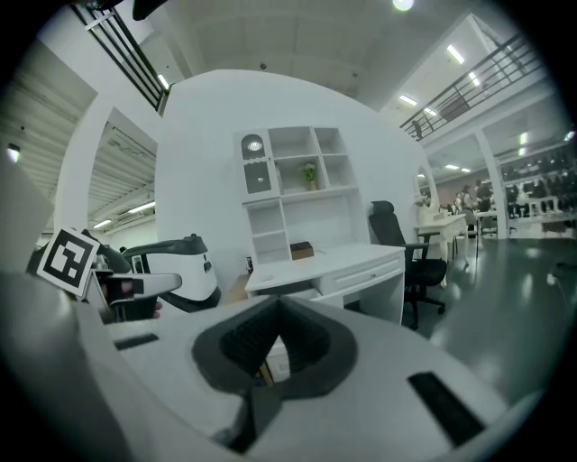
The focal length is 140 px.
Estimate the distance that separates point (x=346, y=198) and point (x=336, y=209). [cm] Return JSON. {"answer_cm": 16.0}
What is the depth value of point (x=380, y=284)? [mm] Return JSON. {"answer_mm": 952}
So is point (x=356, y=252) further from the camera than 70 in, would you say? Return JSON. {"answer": false}
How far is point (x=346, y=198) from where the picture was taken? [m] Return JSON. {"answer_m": 1.277}
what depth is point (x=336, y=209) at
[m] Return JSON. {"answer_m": 1.291}
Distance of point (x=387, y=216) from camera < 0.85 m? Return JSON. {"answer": false}
